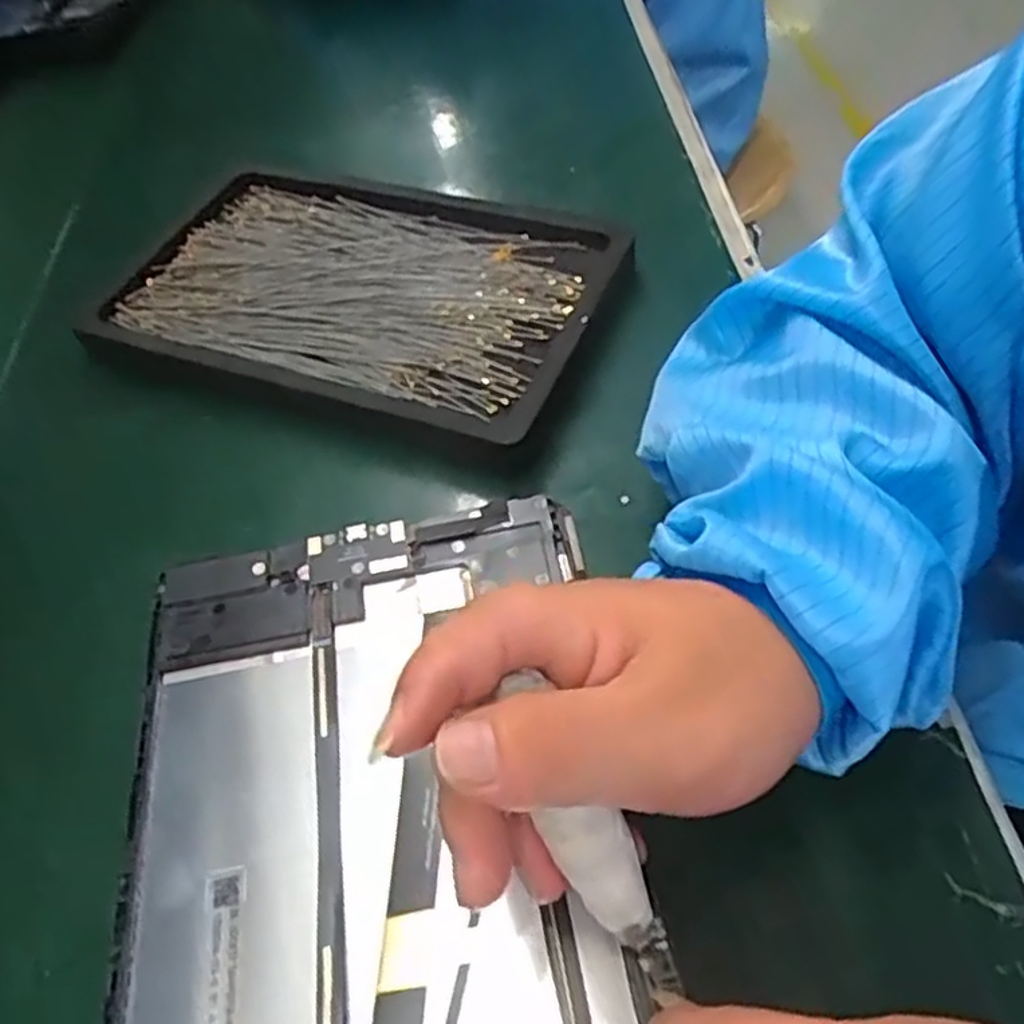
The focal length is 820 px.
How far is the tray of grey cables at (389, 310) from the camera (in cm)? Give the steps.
Endpoints: (80, 331), (632, 240)
True span ~ 28.2 cm
Span in the image = sqrt((632 - 80)**2 + (331 - 240)**2) = 559 px
Distance from the camera = focal length * true span / span in the image = 820 * 28.2 / 559 = 41.4 cm
